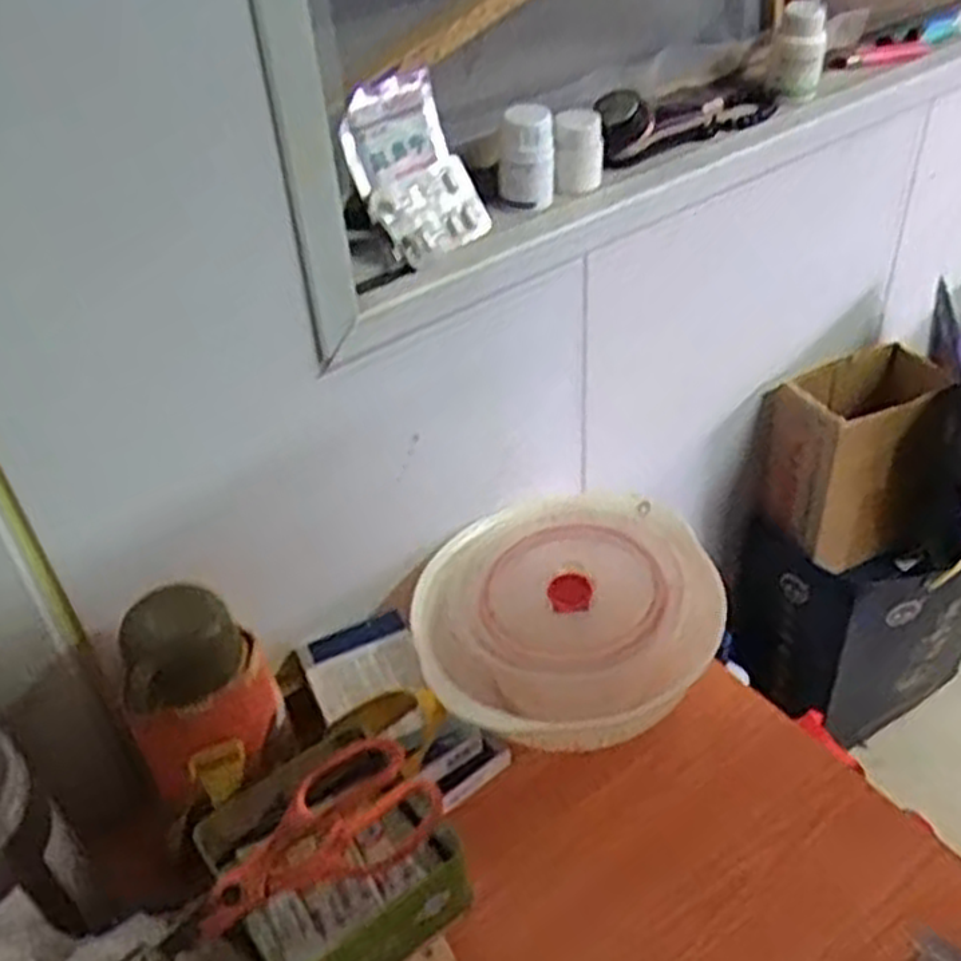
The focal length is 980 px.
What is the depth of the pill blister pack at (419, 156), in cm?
63.7
